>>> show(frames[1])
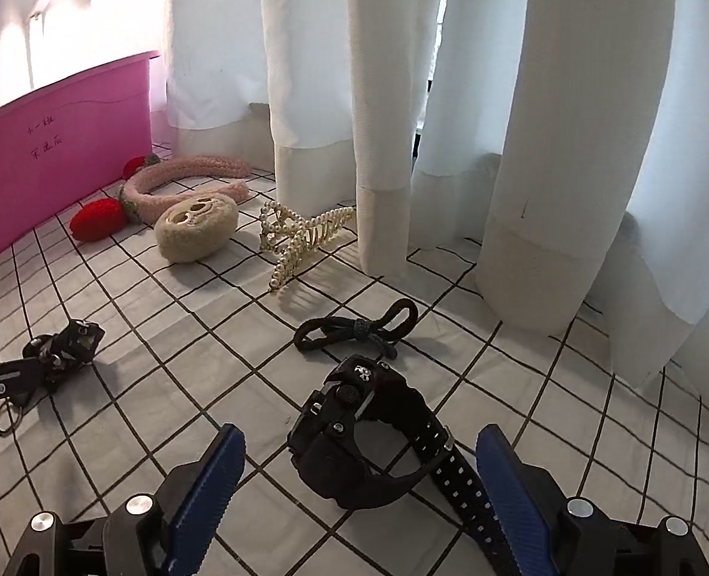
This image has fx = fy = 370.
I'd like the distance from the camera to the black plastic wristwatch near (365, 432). The camera is separated from the black plastic wristwatch near (365, 432) by 179 millimeters.
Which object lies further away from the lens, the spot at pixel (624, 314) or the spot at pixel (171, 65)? Between the spot at pixel (624, 314) and the spot at pixel (171, 65), the one lying at greater depth is the spot at pixel (171, 65).
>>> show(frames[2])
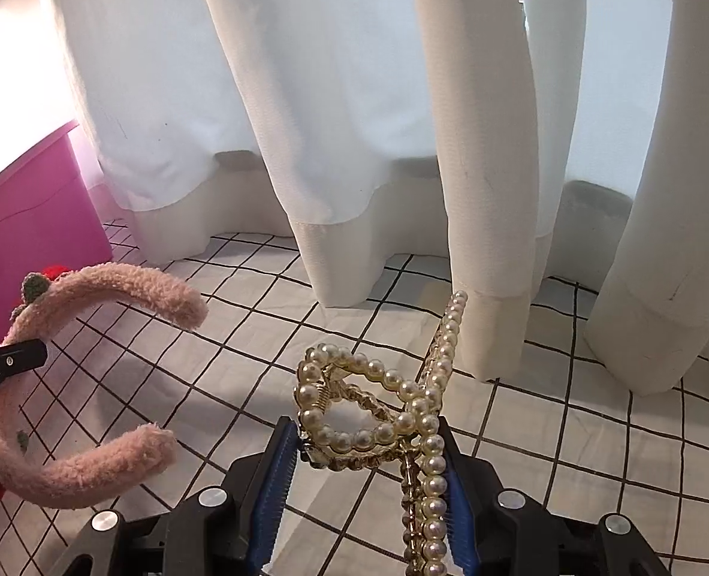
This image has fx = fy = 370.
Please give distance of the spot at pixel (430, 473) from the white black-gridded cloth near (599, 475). As the crow flies, the spot at pixel (430, 473) to the white black-gridded cloth near (599, 475) is 135 millimeters.
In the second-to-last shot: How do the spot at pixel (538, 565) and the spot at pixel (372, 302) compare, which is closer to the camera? The nearer to the camera, of the spot at pixel (538, 565) and the spot at pixel (372, 302), is the spot at pixel (538, 565).
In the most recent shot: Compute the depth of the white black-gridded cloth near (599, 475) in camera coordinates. Measured from the camera, the white black-gridded cloth near (599, 475) is 148 millimeters away.
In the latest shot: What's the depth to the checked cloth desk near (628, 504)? From the lens, the checked cloth desk near (628, 504) is about 130 millimeters away.
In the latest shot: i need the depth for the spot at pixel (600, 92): By my estimate, the spot at pixel (600, 92) is 183 millimeters from the camera.
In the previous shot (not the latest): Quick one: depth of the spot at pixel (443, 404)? Along the camera's viewing axis, the spot at pixel (443, 404) is 193 millimeters out.
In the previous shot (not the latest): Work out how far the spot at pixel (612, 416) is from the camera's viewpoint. The spot at pixel (612, 416) lies at roughly 186 millimeters from the camera.
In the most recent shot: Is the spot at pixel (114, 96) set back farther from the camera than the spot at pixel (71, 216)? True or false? False.
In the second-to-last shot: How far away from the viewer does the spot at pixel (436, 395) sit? The spot at pixel (436, 395) has a depth from the camera of 198 millimeters.
